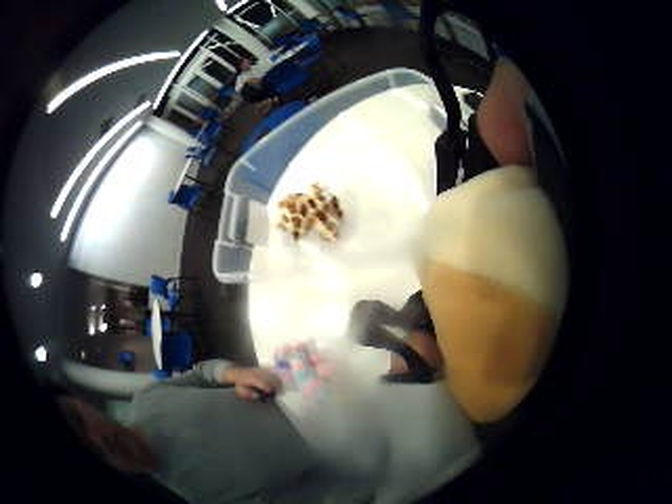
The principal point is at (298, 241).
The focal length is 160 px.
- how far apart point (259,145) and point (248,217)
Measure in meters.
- 0.175 m.
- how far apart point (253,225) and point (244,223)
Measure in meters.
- 0.024 m.
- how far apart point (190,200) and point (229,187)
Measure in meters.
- 3.019 m.
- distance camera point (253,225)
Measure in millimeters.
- 386 mm.
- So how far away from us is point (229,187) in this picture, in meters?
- 0.369 m.
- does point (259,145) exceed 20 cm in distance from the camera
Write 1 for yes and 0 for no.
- 1
